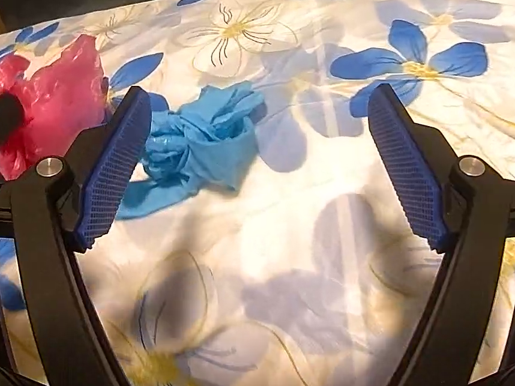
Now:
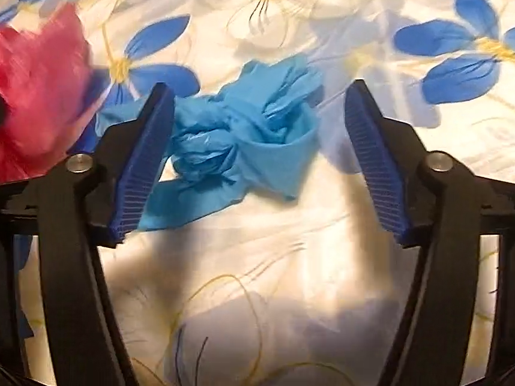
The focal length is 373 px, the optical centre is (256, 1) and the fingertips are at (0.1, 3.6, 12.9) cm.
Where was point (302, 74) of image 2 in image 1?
[246, 95]
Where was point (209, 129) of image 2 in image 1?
[167, 134]
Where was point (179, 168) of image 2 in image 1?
[147, 169]
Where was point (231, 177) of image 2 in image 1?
[186, 173]
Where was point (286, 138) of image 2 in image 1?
[228, 143]
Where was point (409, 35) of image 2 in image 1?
[344, 62]
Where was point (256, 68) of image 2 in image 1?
[208, 91]
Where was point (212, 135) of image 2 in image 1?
[169, 138]
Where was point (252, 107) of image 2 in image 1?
[202, 119]
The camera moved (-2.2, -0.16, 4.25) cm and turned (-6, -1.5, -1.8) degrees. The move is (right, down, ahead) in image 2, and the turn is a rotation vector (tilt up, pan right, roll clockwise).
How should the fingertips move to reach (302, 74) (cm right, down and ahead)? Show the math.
In image 1: (246, 95)
Lens distortion: small
Without the rotation = (246, 95) rotated by (6, 1.5, 1.8) degrees = (254, 54)
Parallax in x = 254 - 302 = -48 px
Pixels from centre = 254 - 256 = -2 px
Depth = (focal length * move right - pixels from centre * move ahead) / parallax = (373 * (-2.2) - (-2) * 4.25) / (-48) = (-820.6 - (-8.5)) / (-48) = -812.1 / (-48) = 16.9 cm
Right of the camera = (x - centre x) * depth / focal length = (302 - 256) * 16.9 / 373 = 2.1 cm
Down from the camera = (y - centre y) * depth / focal length = (74 - 1) * 16.9 / 373 = 3.3 cm
From the fingertips = (right, down, depth) - fingertips = (2.1, 3.3, 16.9) - (0.1, 3.6, 12.9) = (2.0, -0.3, 4.0) cm
Would closing now pinch that exact spot? no
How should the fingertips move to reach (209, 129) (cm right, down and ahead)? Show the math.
In image 1: (167, 134)
Lens distortion: too large to triangulate
Depth: about 12.7 cm
Right of the camera: about -1.7 cm
Down from the camera: about 4.6 cm
From the fingertips = (right, down, depth) - fingertips = (-1.7, 4.6, 12.7) - (0.1, 3.6, 12.9) = (-1.8, 1.0, -0.2) cm
Would closing now pinch that exact spot? yes
